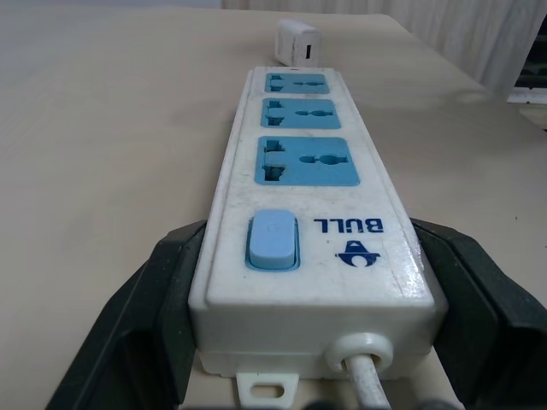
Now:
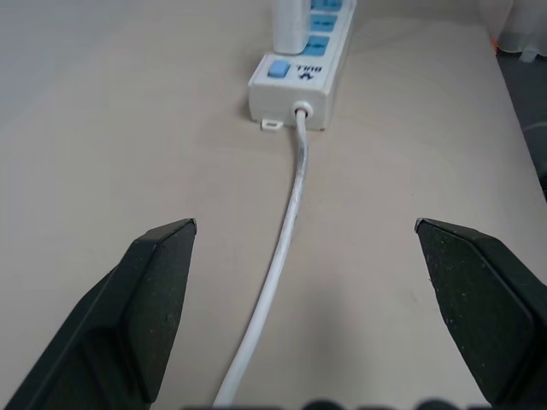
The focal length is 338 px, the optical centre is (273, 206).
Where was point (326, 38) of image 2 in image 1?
[340, 142]
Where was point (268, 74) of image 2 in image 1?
[249, 261]
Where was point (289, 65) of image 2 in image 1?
[296, 222]
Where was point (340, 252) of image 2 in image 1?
out of view
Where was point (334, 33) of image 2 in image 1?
[348, 130]
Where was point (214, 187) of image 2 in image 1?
out of view
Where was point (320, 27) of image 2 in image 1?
[315, 121]
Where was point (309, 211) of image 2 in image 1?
out of view
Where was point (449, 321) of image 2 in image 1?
on the gripper
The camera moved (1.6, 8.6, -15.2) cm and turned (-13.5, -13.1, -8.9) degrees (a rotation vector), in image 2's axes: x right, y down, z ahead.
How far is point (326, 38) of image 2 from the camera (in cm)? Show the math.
In image 1: (340, 142)
Lens distortion: small
With the camera's turn undone = (340, 142) rotated by (13.5, 13.1, 8.9) degrees = (453, 65)
Disparity in x = 453 - 326 = 127 px
Pixels from centre = 453 - 273 = 180 px
Depth = (focal length * move right - pixels from centre * move ahead) / disparity = (338 * 1.6 - 180 * (-15.2)) / 127 = (540.8 - (-2736)) / 127 = 3276.8 / 127 = 25.8 cm
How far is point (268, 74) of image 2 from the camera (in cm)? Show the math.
In image 1: (249, 261)
Lens distortion: small
With the camera's turn undone = (249, 261) rotated by (13.5, 13.1, 8.9) degrees = (325, 183)
Disparity in y = 183 - 74 = 109 px
Pixels from centre = 183 - 206 = -23 px
Depth = (focal length * move down - pixels from centre * move ahead) / disparity = (338 * 8.6 - (-23) * (-15.2)) / 109 = (2906.8 - 349.6) / 109 = 2557.2 / 109 = 23.5 cm
